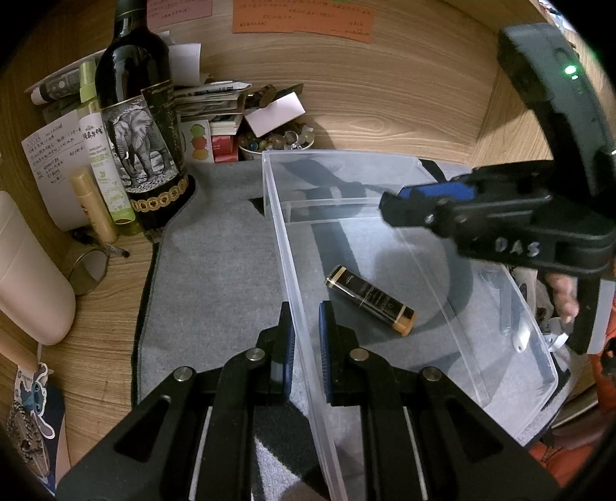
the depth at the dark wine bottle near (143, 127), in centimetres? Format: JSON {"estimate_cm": 13.4}
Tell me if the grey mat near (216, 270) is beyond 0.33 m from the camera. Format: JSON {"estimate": false}
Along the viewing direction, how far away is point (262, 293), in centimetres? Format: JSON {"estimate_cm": 19.1}
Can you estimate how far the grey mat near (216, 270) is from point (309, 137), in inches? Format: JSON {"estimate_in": 8.8}
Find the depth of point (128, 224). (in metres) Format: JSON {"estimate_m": 0.222}
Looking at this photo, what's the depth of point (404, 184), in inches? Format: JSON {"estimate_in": 9.6}
